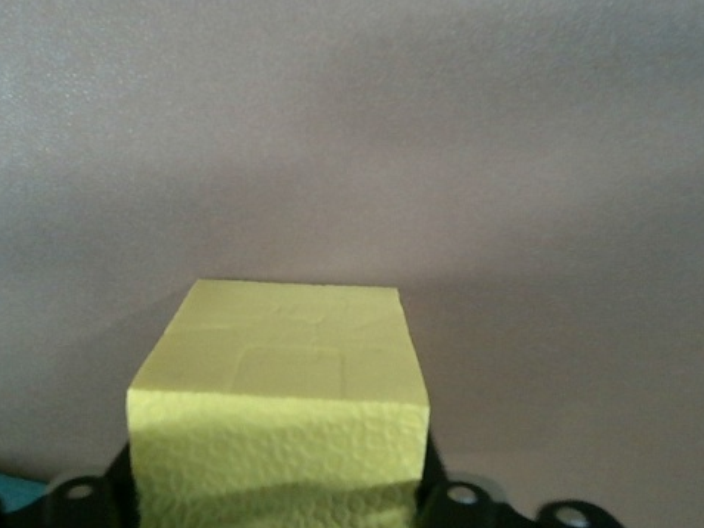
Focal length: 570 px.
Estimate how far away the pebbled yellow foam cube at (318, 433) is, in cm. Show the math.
True span ≈ 6.0 cm
Endpoints: (130, 433), (425, 433)
Span in the image = 425 - 130 = 295 px
Depth = focal length * true span / span in the image = 570 * 6.0 / 295 = 11.6 cm
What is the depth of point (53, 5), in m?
0.152
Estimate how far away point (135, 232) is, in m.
0.168
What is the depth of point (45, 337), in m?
0.179
